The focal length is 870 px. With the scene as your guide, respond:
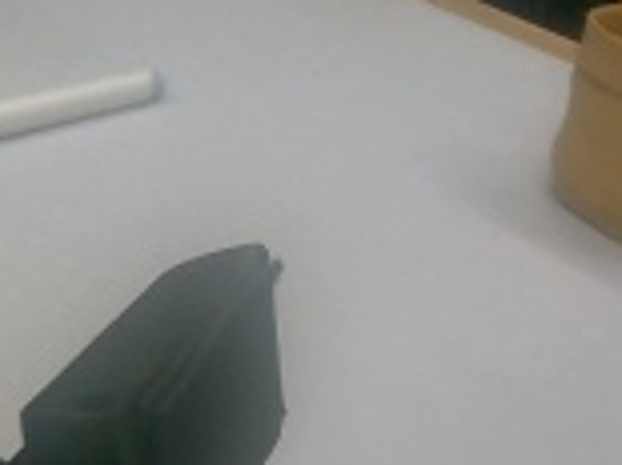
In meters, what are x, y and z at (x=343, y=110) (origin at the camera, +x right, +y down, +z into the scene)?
(0.017, -0.056, 0.411)

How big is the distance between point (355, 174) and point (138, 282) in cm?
11.1

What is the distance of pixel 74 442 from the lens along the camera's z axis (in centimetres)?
7.0

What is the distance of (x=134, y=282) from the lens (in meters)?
0.282

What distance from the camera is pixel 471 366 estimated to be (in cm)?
26.0

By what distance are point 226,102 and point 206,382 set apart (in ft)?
1.076

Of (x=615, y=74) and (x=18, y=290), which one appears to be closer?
(x=18, y=290)

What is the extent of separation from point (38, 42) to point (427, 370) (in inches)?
10.46

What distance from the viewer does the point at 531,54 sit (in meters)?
0.510

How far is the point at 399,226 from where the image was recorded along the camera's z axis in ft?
1.074

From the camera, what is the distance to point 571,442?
23.5 cm

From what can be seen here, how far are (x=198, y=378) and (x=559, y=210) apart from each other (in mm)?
295

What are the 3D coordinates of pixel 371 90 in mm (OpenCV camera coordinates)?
(31, -69, 433)

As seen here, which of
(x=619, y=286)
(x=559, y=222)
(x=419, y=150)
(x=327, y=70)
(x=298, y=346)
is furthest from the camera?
(x=327, y=70)

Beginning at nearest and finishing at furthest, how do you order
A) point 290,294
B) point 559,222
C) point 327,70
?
point 290,294 → point 559,222 → point 327,70

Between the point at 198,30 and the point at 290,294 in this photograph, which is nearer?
the point at 290,294

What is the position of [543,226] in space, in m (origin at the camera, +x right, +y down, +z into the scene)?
(0.093, -0.003, 0.338)

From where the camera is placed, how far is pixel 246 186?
34.0 cm

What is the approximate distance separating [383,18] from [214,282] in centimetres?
46.0

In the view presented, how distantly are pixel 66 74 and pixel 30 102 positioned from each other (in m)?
0.053

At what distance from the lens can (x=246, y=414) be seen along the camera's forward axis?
92mm

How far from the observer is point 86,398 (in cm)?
7.2

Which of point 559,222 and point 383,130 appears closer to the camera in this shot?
point 559,222
